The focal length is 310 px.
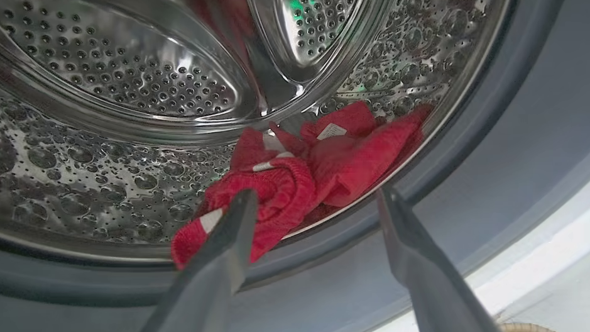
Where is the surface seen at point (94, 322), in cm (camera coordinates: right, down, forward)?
(-11.0, 8.5, 18.0)

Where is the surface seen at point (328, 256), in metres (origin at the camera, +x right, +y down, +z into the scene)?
(0.022, 0.058, 0.206)

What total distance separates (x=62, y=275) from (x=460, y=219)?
0.23m

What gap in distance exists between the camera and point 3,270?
0.17 metres

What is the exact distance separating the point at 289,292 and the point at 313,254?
27mm

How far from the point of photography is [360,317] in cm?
18.3

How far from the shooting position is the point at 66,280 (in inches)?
7.43

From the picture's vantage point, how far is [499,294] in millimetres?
215

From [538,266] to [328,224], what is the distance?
142mm

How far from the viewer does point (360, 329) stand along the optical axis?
18.2 cm

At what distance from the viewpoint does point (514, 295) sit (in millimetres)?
212

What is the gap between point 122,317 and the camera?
18.9 cm

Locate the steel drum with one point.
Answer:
(117, 65)

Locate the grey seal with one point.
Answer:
(506, 128)

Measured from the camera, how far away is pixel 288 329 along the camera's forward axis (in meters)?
0.19

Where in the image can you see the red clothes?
[311,172]
